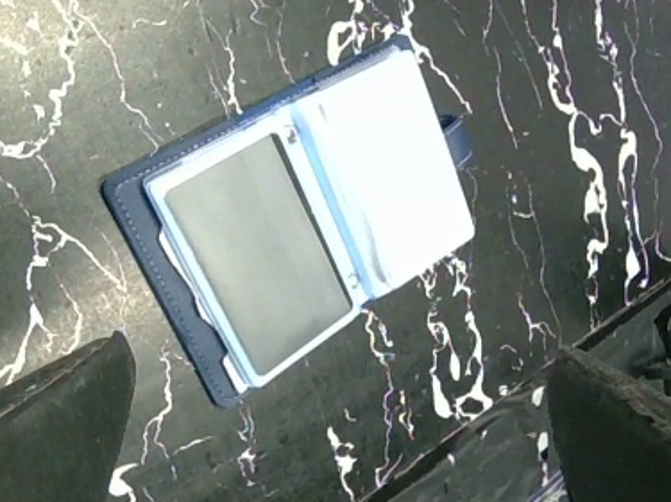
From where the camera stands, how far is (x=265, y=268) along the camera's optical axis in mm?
282

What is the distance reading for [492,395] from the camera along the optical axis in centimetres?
38.3

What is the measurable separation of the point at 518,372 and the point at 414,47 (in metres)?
0.188

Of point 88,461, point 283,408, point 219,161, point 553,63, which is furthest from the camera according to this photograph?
point 553,63

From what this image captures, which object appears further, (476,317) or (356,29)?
(476,317)

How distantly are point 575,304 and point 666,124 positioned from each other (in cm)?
14.4

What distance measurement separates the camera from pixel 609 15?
41.4cm

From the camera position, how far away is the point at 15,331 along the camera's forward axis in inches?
9.47

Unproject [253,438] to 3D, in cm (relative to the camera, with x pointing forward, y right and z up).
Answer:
(29.8, -3.5, -8.0)

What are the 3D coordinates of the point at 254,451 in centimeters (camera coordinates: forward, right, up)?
(29.9, -3.4, -8.6)

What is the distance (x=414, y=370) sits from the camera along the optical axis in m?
0.348

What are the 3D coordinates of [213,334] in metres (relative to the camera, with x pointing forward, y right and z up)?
(0.279, -0.048, -0.033)

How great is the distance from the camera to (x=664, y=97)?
455 millimetres

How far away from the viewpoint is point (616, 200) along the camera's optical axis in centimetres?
43.4

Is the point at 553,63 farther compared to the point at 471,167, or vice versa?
the point at 553,63

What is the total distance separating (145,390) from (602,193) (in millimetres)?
296

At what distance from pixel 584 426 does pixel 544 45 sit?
1.003 ft

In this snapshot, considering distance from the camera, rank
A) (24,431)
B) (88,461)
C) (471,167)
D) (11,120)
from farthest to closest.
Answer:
1. (471,167)
2. (11,120)
3. (88,461)
4. (24,431)

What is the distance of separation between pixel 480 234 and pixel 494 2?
0.390 feet

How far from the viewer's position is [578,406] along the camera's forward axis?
4.99 inches

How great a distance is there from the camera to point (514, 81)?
372 millimetres

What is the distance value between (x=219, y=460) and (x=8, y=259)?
117mm
